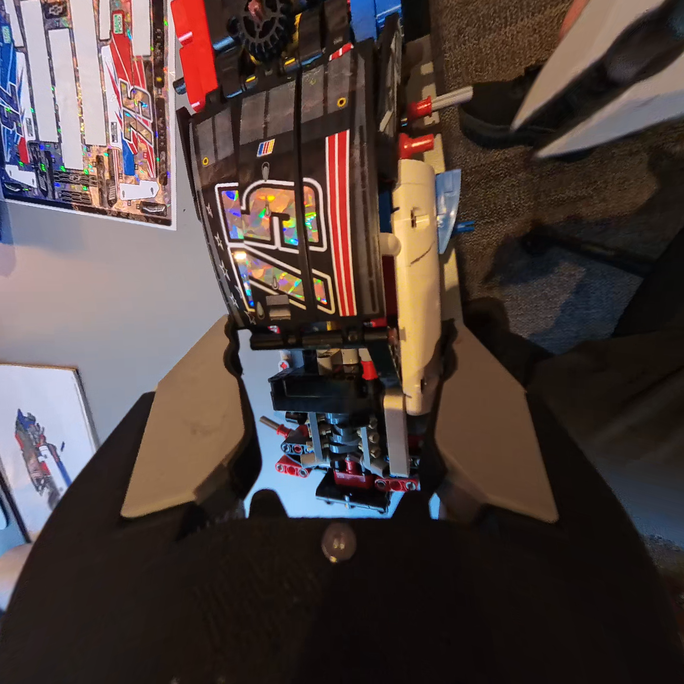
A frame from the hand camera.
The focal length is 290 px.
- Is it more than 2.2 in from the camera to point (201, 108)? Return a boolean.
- true
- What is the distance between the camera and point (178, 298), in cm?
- I'd estimate 21.3 cm.
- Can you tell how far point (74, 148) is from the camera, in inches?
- 8.3 in.
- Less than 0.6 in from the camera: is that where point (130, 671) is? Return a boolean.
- false
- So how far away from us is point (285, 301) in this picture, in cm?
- It's about 10.6 cm away.
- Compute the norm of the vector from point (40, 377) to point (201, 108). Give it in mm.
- The distance is about 331 mm.
